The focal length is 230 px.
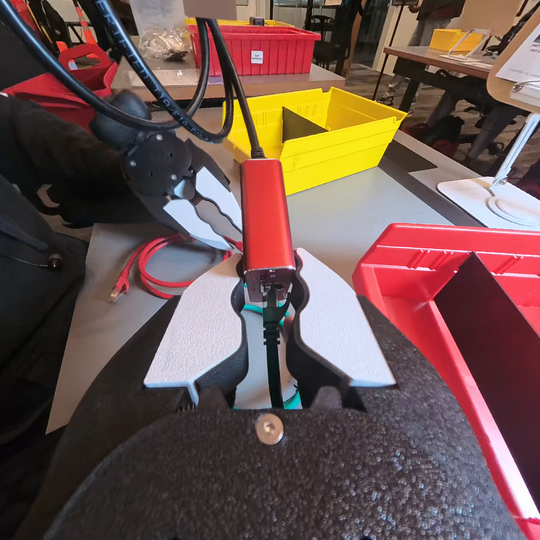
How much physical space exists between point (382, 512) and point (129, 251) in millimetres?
358

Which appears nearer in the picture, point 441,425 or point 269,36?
point 441,425

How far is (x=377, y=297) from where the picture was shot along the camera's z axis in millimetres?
219

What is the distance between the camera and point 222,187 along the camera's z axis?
0.27 metres

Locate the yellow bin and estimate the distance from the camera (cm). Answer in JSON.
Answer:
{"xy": [336, 152], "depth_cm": 39.7}

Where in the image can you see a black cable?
(241, 94)

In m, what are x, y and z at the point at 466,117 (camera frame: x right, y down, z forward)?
(2.109, -1.632, 2.428)

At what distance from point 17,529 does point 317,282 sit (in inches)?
9.36

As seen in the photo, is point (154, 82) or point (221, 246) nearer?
point (154, 82)

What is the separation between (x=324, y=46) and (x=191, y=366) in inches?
160.22

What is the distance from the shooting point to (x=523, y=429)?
0.563 ft

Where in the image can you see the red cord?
(142,263)

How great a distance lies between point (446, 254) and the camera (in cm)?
22.7

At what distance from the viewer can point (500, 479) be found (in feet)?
0.57

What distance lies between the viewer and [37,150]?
12.12 inches

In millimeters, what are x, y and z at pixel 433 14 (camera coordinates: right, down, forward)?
(1536, -2402, 2127)

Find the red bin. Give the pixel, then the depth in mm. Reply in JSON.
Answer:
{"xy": [409, 263], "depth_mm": 239}

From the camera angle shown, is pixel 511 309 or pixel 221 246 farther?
pixel 221 246

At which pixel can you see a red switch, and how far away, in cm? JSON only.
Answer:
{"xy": [264, 216], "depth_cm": 10.7}

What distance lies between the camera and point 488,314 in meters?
0.20

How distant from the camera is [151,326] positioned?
0.261 feet

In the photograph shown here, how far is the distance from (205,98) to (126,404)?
0.87m

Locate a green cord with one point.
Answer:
[252,308]
